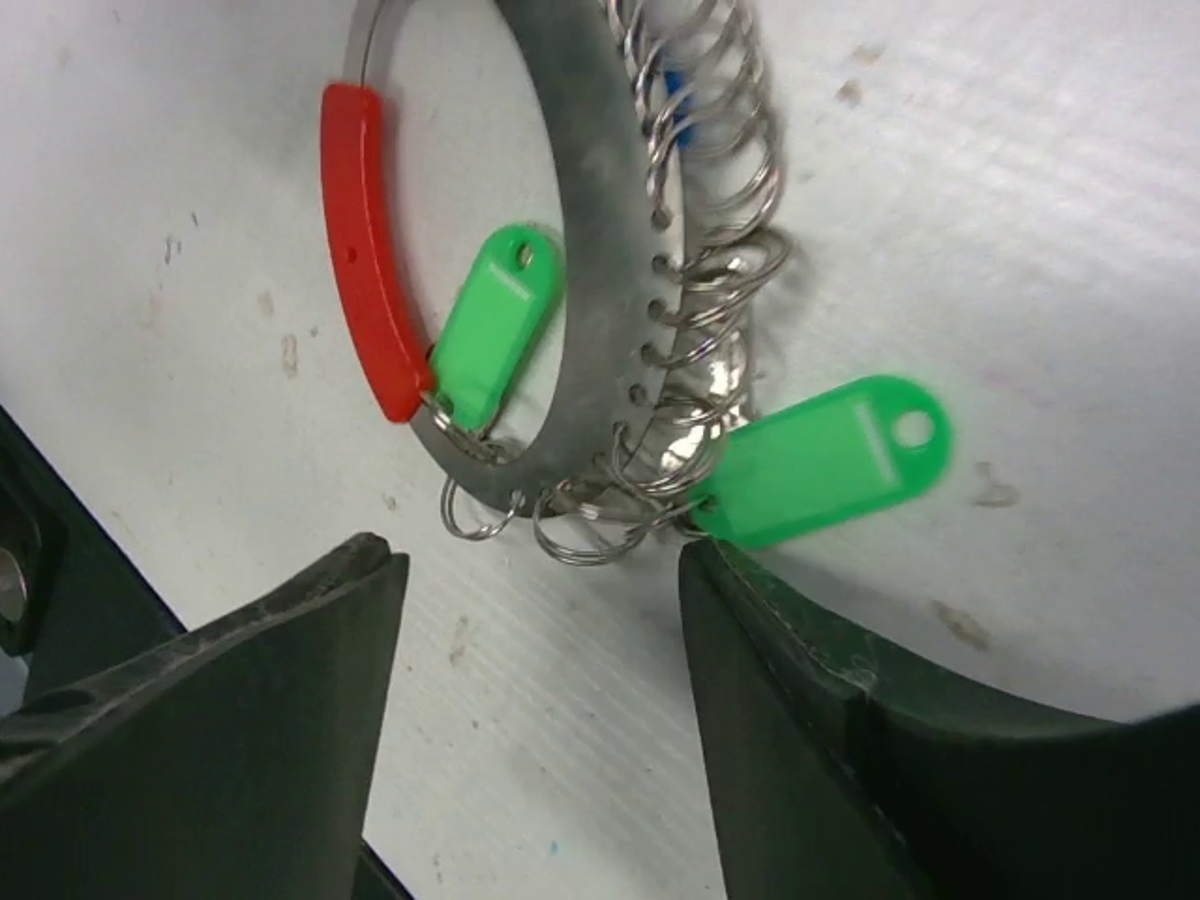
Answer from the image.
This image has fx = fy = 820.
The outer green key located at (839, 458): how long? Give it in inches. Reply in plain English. 1.8 in, roughly.
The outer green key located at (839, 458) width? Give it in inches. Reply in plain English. Close to 0.9 in.
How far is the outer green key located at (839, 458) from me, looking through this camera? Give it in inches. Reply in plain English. The camera is 5.7 in from the outer green key located at (839, 458).
